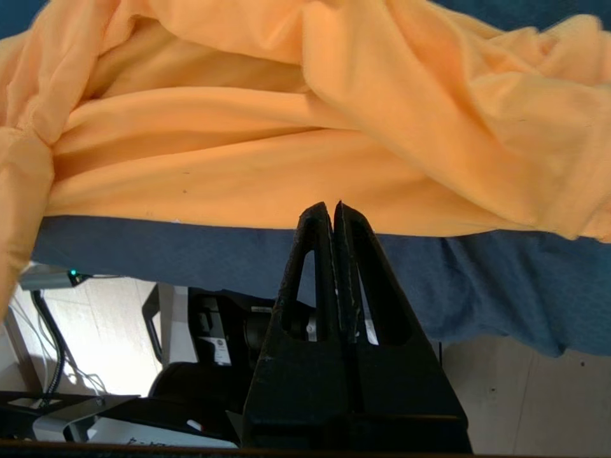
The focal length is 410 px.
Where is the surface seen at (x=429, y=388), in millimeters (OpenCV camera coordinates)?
(22, 29, 74)

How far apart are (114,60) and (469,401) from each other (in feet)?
3.261

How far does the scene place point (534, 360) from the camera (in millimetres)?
847

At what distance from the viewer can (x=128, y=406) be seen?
0.505 m

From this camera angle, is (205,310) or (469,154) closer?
(469,154)

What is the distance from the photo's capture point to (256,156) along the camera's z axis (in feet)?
0.747

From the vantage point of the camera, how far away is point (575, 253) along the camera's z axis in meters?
0.212

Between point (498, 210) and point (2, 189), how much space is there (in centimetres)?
29.9

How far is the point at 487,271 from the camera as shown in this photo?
0.759ft

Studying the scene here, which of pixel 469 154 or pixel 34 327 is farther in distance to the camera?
pixel 34 327

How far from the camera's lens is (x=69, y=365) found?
1417 mm

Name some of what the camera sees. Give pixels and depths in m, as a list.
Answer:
- garment (294,139): 0.214 m

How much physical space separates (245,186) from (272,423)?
0.604 feet

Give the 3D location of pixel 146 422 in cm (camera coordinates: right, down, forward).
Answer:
(-18.7, 22.8, 47.5)

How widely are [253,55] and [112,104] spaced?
3.99 inches

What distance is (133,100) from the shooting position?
243 mm

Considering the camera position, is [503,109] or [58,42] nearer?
[503,109]

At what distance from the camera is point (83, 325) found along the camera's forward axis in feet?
4.229
